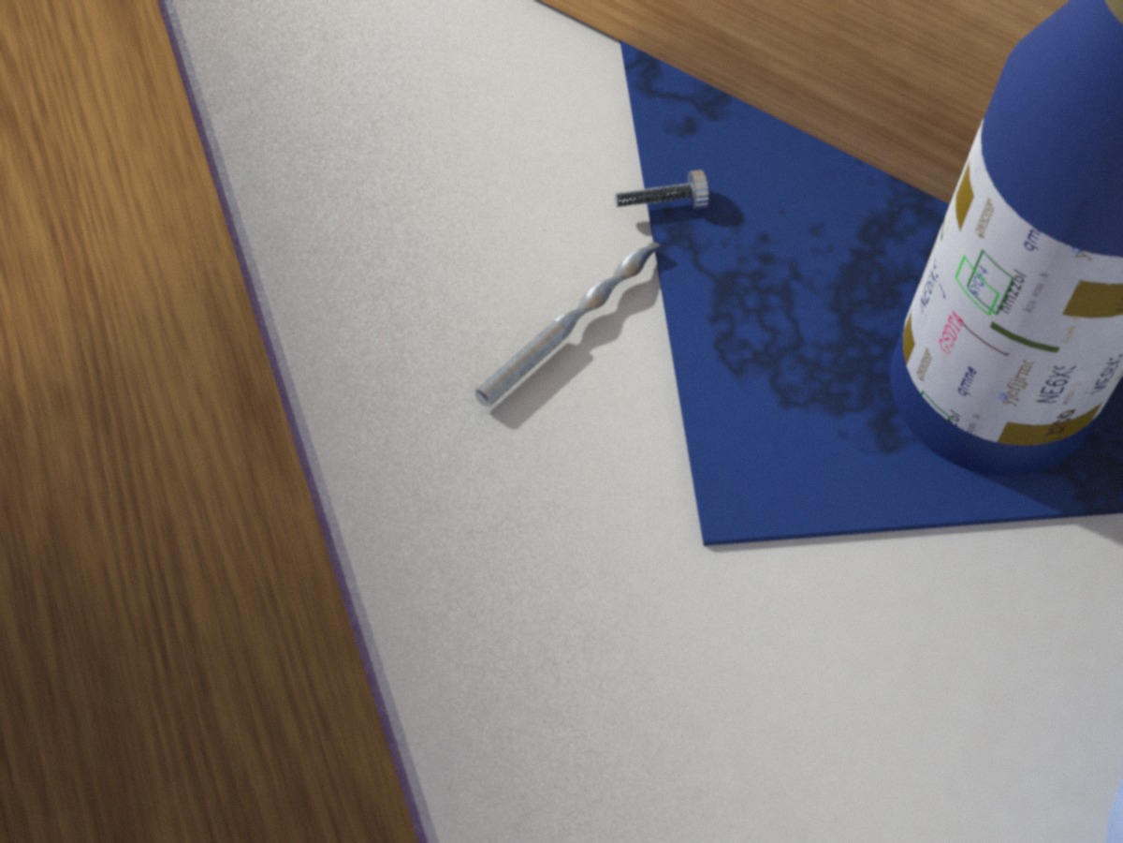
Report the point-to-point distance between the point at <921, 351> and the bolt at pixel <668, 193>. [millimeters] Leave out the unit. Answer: 81
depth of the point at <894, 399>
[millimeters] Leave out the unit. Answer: 453
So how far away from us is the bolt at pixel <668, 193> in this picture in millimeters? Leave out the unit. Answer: 473
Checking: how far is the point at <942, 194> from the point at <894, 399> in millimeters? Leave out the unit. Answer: 62
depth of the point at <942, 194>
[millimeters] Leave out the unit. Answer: 482
